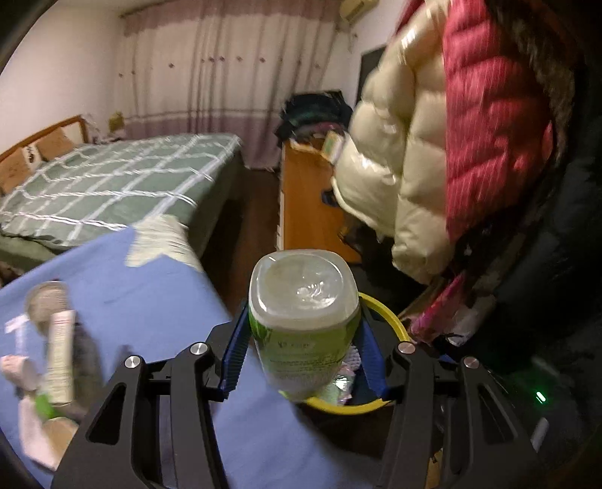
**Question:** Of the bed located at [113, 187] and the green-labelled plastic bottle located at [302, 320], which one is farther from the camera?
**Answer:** bed

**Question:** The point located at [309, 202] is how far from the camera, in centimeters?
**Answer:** 98.8

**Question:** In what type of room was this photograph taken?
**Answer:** A bedroom

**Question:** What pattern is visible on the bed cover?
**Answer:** Crisscrossing white lines

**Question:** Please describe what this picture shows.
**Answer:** A black gripper holds a translucent plastic container with a green label above a yellow-rimmed bin, beside a blue-covered surface with assorted items, with hanging puffer jackets and a bed in the background.

